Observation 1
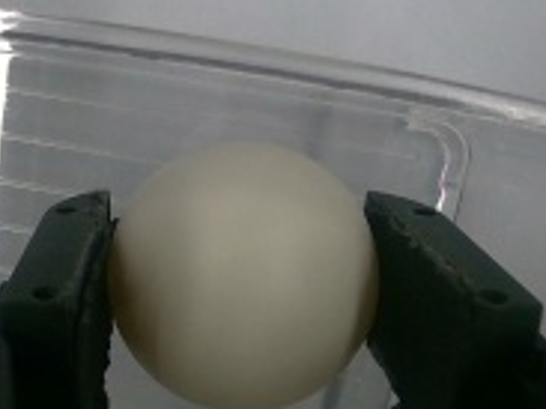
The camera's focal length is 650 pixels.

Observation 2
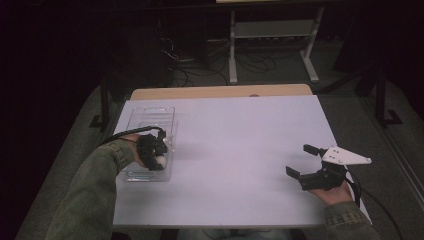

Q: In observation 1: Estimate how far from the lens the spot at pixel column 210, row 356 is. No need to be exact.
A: 76 mm
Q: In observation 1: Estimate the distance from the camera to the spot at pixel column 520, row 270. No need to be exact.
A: 159 mm
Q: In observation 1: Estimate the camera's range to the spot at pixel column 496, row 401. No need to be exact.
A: 72 mm
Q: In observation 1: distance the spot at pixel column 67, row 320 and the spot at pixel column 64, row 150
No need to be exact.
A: 87 mm
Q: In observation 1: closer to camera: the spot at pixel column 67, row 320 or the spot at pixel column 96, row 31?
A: the spot at pixel column 67, row 320
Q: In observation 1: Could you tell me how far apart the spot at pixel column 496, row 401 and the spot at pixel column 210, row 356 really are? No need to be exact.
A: 31 mm
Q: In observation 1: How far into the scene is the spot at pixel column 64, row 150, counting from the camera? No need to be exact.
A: 145 mm
